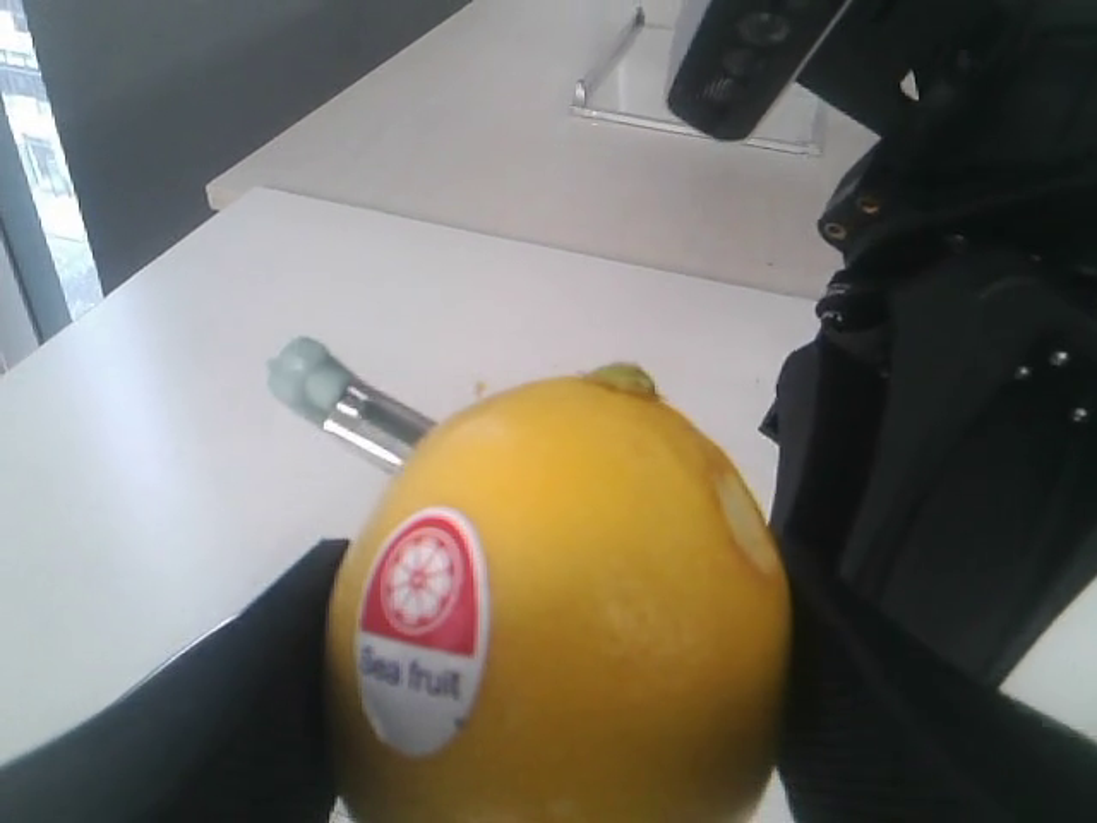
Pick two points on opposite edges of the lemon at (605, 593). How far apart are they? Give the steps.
True size: about 5.2 cm
Edge pixels: (333, 593), (787, 593)
Size in the image = 787 - 333 = 454 px
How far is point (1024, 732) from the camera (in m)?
0.072
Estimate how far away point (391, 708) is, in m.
0.086
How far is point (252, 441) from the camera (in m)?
0.428
